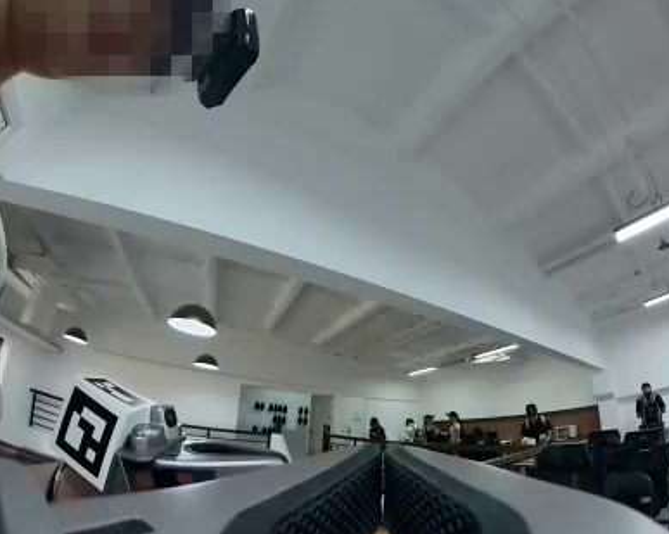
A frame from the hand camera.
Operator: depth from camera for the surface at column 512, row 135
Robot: Approximately 2.12 meters.
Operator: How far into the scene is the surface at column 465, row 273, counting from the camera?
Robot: Approximately 2.10 meters.
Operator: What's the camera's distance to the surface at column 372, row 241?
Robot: Approximately 1.78 meters.
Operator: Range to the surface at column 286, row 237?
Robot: Approximately 1.50 meters.
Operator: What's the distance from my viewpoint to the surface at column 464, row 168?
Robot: Approximately 2.58 meters.
